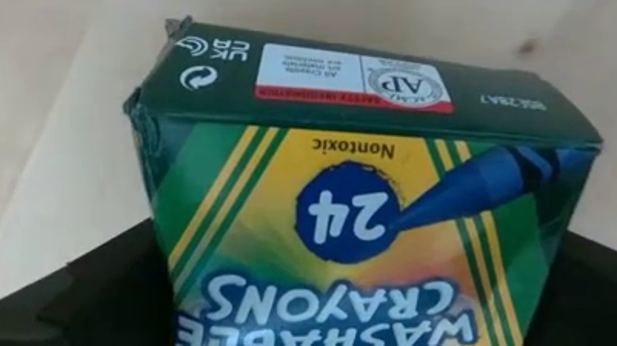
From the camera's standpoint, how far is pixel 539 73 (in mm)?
118

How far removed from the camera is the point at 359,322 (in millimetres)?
84

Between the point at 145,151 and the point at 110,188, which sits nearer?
the point at 145,151

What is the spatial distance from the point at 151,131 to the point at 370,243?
0.036 meters

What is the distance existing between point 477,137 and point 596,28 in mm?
68

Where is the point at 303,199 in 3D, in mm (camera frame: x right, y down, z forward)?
(-1, 4, 72)

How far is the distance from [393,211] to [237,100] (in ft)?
0.091

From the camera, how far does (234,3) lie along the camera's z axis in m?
0.111

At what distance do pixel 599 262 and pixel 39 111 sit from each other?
123mm

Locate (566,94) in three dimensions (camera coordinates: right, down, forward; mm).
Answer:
(62, -19, 120)

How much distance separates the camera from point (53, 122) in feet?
0.399

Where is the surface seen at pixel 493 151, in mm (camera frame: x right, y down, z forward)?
(26, -3, 70)

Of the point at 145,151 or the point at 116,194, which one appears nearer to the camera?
the point at 145,151

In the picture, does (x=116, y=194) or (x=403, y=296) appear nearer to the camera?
(x=403, y=296)

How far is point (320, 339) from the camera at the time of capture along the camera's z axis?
0.085 metres

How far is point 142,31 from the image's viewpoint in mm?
113

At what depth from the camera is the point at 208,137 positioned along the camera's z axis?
6.7 centimetres

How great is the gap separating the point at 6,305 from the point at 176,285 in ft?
0.075

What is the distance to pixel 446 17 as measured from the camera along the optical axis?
4.44 inches

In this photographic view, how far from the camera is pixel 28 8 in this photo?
11.1cm
